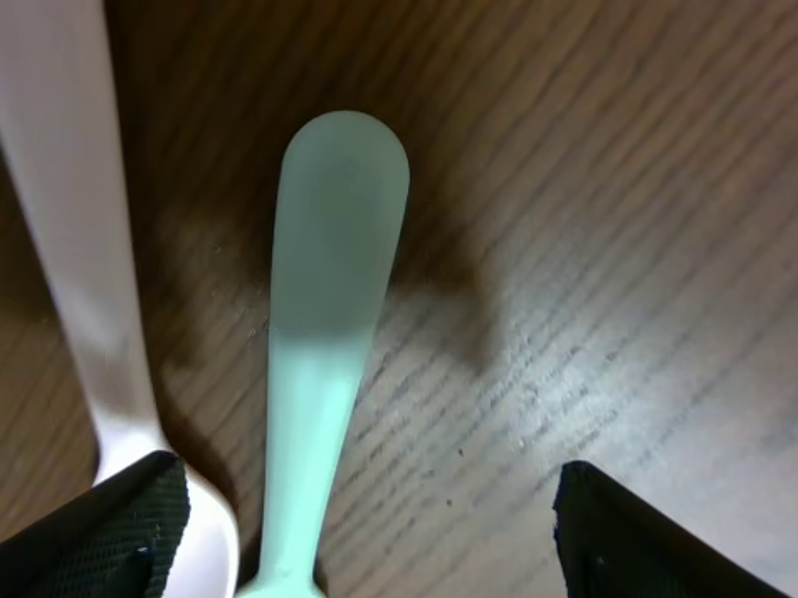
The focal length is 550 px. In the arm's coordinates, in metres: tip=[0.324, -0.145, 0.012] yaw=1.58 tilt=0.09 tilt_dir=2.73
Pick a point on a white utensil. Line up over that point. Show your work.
White utensil: at (34, 39)
Spot straight below the gripper: (363, 422)
Error right in the image ≈ -0.055 m
Error up in the image ≈ 0.076 m
Image right, in the arm's axes = (cos(yaw), sin(yaw)) = (cos(1.58), sin(1.58)) = (-0.009, 1.000)
Image up, in the arm's axes = (-sin(yaw), cos(yaw)) = (-1.000, -0.009)
Move = error right · image right + error up · image up = -0.055 · (-0.009, 1.000) + 0.076 · (-1.000, -0.009) = (-0.076, -0.056) m
Goal = tip + move = (0.324, -0.145) + (-0.076, -0.056) = (0.248, -0.201) m
Length of the move = √((-0.076)² + (-0.056)²) = 0.094 m
Already lined up (within 0.02 m)? 0.094 ≥ 0.02, so no
